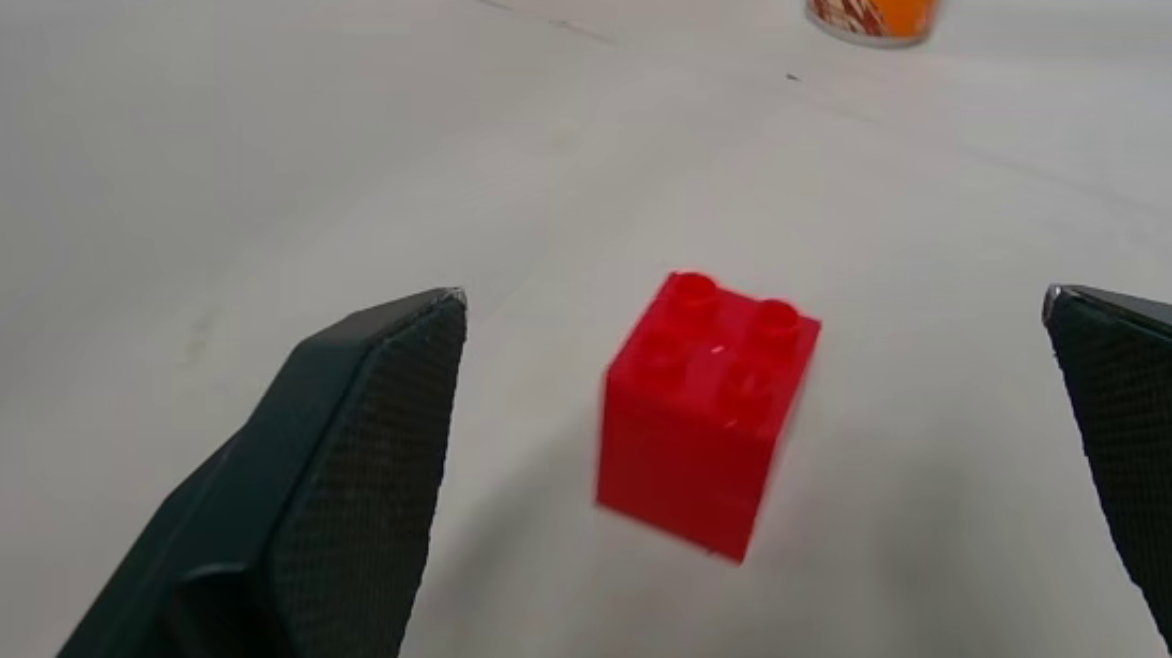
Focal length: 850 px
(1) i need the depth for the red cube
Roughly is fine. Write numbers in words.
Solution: Fourteen centimetres
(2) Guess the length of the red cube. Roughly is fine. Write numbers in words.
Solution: Five centimetres
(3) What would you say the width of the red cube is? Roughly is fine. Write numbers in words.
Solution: Three centimetres
